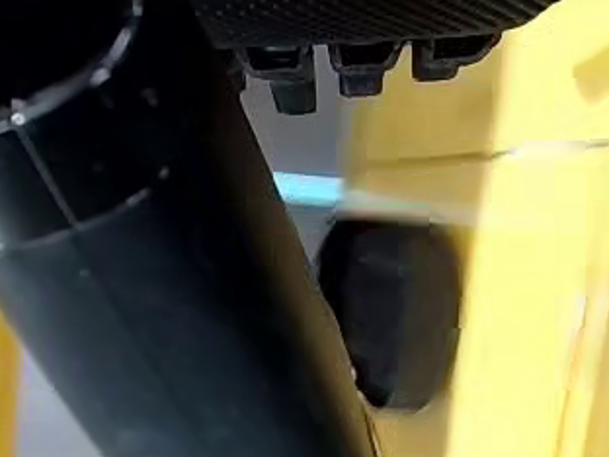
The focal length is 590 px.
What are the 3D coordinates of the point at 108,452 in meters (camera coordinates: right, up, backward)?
(-0.027, -0.031, -0.081)

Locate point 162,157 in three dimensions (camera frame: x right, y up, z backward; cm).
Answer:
(-1.5, 0.8, -6.5)

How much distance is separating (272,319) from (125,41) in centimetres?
3.8

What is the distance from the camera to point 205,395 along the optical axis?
7.6cm

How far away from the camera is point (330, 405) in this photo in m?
0.087

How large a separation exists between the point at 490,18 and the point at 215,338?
0.172ft

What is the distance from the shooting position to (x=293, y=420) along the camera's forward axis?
83mm

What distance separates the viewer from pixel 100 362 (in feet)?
0.238

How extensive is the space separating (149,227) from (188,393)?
24 millimetres

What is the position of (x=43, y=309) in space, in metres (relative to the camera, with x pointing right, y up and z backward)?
(-0.031, -0.010, -0.070)

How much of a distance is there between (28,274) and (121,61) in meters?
0.027

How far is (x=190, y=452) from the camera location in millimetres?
80

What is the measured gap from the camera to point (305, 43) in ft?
0.275

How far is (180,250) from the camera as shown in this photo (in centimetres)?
6.8

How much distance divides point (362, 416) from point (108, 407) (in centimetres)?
4.1

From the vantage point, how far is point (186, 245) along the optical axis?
68 millimetres

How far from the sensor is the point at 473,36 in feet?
0.304
